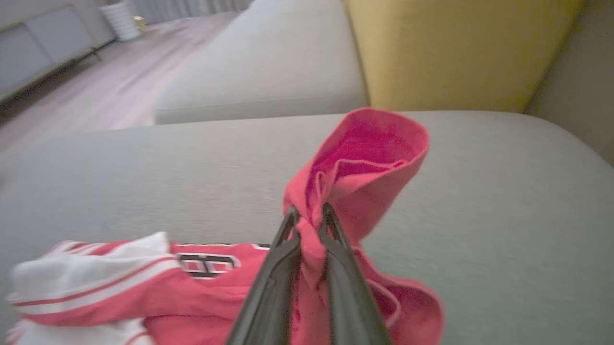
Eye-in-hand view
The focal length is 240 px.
- For this image, determine the depth of the spot at column 213, row 314. In cm, please. Number only.
= 19.2
- closer to camera: the spot at column 113, row 24 or the spot at column 192, row 128?
= spot at column 192, row 128
- In this picture, how far from the camera is the spot at column 506, row 256? In cm, please. Number only.
= 21.0
- So how far away from us is the spot at column 499, row 33 in this picture? In cm, please. Number only.
= 37.2
- So how far away from us is the spot at column 471, row 225 in this picture? In cm, please. Number only.
= 23.3
- Guess how far the spot at column 455, row 261 is from the lens. In cm, please. Number only.
= 21.1
- What is the direct line distance between the spot at column 506, row 256 and the spot at column 471, row 225? In cm, please. Number only.
= 3.9
